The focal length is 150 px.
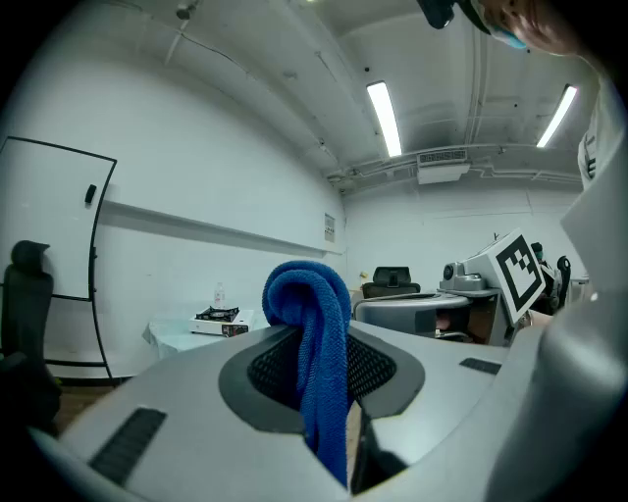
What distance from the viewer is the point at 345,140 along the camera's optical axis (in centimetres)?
213.4

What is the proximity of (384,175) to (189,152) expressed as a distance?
11.303ft

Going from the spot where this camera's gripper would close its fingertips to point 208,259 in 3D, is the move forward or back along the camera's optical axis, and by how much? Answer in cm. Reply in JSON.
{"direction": "forward", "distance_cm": 114.4}

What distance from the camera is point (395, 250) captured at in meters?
2.811

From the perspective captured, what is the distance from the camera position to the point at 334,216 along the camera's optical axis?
3.121m

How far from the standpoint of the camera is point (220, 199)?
1213mm

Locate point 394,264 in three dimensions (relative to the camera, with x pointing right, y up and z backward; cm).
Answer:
(164.0, -28.4, -278.4)

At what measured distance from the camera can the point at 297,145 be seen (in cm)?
211.4

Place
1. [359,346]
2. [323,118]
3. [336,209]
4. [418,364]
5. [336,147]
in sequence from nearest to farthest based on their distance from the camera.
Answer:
1. [418,364]
2. [359,346]
3. [323,118]
4. [336,147]
5. [336,209]

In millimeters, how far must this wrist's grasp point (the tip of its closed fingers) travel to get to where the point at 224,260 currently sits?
1586

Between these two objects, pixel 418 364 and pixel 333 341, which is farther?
pixel 333 341

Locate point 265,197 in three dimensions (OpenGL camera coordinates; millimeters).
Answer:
(-579, 631, -1669)

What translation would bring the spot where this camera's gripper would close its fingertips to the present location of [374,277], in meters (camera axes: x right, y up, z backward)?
(0.544, -0.201, -1.181)

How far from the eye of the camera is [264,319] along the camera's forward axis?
956mm

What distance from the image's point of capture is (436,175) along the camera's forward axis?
7.022ft

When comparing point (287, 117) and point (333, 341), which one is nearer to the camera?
point (333, 341)

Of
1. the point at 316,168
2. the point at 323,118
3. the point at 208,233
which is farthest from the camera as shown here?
the point at 316,168

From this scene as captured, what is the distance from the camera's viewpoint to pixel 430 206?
8.300ft

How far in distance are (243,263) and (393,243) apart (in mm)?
2773

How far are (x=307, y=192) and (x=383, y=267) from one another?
5.774ft

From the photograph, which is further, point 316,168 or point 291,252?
point 316,168

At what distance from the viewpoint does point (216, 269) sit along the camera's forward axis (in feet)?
4.319

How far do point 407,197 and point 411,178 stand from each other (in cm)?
43.9

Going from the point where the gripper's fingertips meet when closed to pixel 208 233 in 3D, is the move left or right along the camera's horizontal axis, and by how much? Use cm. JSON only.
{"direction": "left", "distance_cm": 102.6}

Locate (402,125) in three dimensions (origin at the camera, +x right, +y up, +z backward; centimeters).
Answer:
(135.7, 190.7, -166.7)

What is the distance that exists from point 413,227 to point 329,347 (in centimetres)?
334.0

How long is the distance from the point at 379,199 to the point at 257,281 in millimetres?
3032
